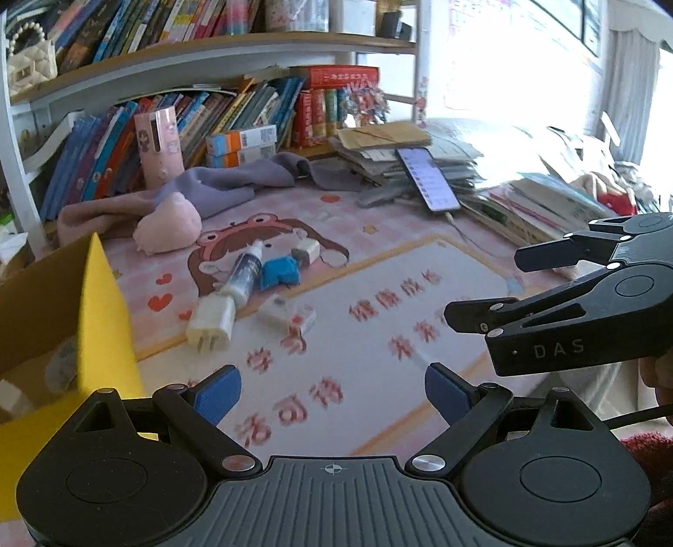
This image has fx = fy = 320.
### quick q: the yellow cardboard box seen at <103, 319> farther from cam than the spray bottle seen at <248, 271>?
no

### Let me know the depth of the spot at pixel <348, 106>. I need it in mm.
698 mm

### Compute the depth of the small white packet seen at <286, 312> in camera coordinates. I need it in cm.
32.4 cm

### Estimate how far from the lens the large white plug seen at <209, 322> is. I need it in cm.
29.3 cm

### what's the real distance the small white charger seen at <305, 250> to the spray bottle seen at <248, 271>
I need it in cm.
8.1 cm

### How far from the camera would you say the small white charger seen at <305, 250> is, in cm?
40.2 cm

